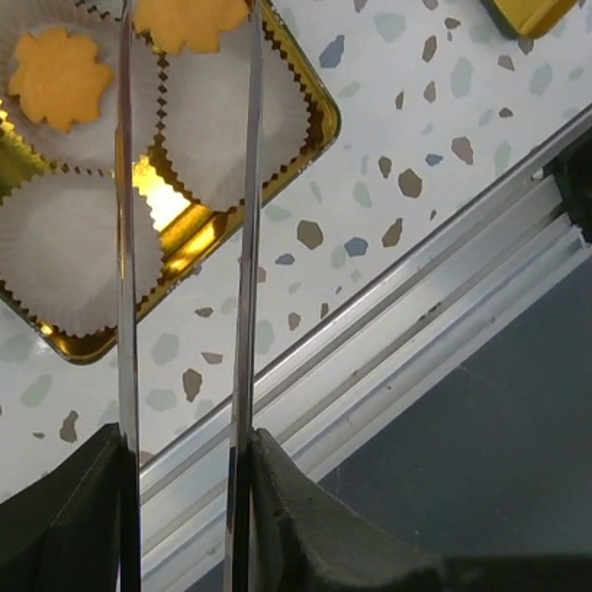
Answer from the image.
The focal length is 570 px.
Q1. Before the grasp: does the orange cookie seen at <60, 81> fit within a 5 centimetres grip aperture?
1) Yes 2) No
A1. 1)

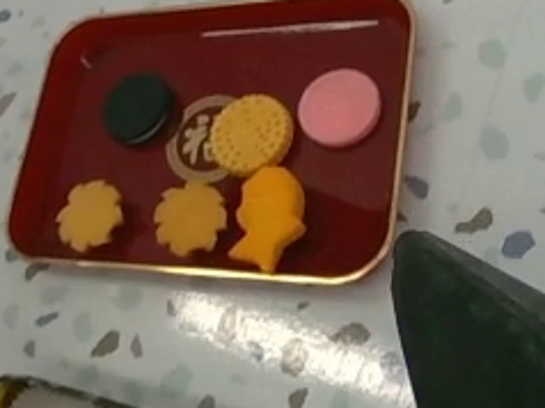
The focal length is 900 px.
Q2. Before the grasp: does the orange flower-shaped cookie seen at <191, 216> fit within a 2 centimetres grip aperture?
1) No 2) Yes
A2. 1)

